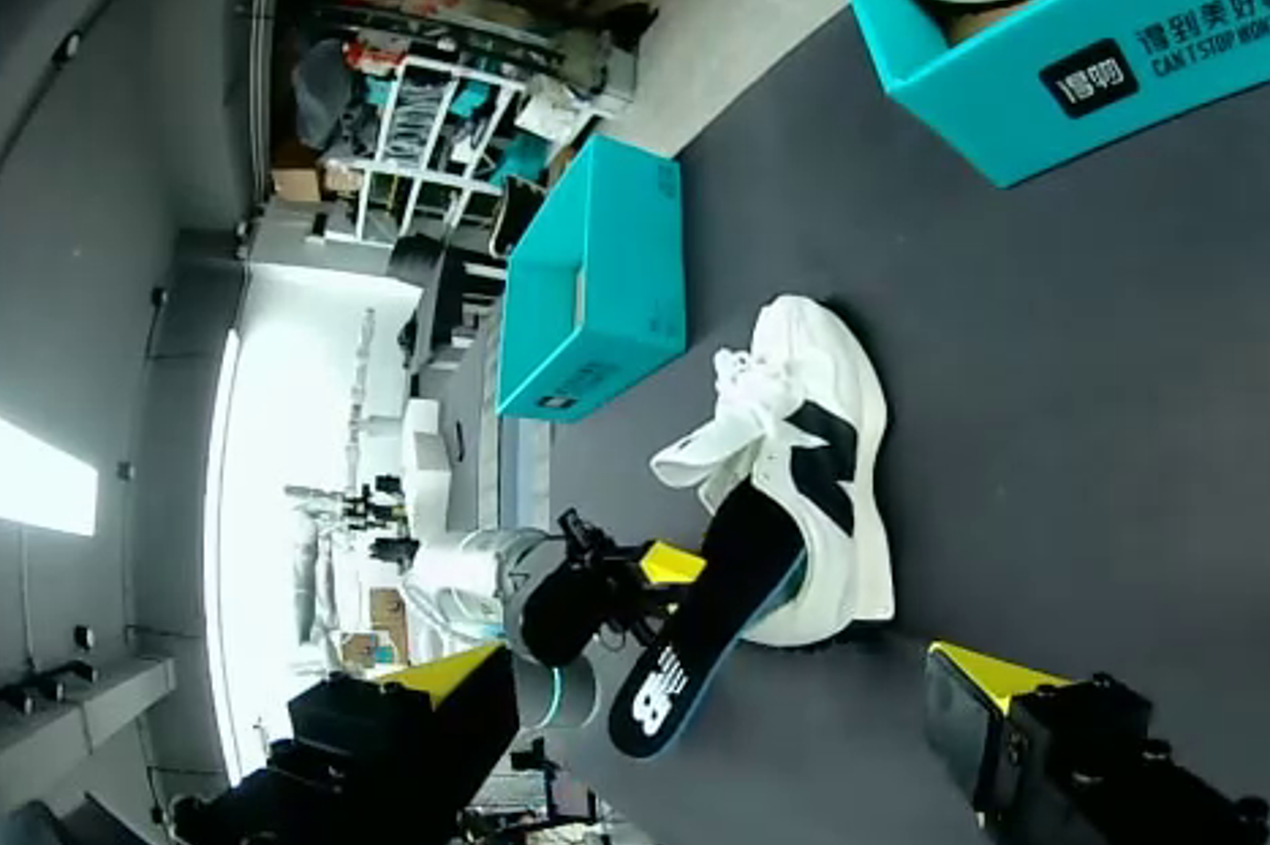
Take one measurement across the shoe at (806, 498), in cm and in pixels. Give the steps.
Real size: about 23.9 cm
Edges: (727, 354), (873, 619)
Size in pixels = sqrt((873 - 727)^2 + (619 - 354)^2) = 303 px
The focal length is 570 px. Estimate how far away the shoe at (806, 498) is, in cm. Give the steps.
Distance = focal length * real size / size in pixels = 570 * 23.9 / 303 = 45.0 cm
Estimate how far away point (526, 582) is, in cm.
43.2
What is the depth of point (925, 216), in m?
0.417
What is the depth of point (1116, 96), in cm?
23.9
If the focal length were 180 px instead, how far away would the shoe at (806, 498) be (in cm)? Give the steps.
Distance = focal length * real size / size in pixels = 180 * 23.9 / 303 = 14.2 cm
